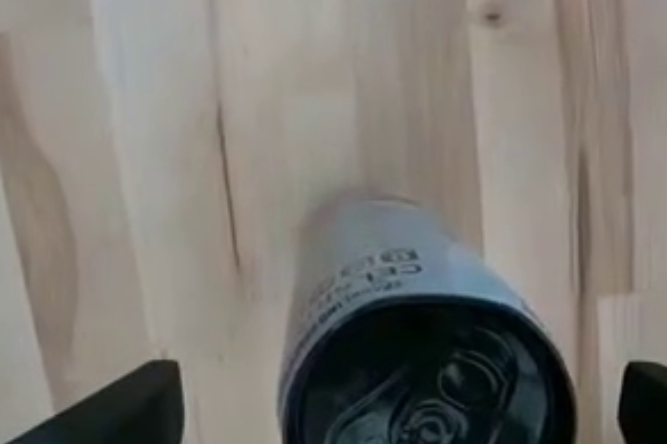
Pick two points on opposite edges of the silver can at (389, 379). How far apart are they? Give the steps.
Real size ≈ 5.3 cm
Edge pixels: (283, 365), (574, 404)
Size in pixels = √((574 - 283)² + (404 - 365)²) = 294 px
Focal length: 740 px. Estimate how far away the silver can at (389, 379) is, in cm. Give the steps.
Depth = focal length · real size / size in pixels = 740 · 5.3 / 294 = 13.3 cm
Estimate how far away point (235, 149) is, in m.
0.273
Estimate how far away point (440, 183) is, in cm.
27.8
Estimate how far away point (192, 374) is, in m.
0.293
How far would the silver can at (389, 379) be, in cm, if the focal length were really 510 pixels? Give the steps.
Depth = focal length · real size / size in pixels = 510 · 5.3 / 294 = 9.2 cm
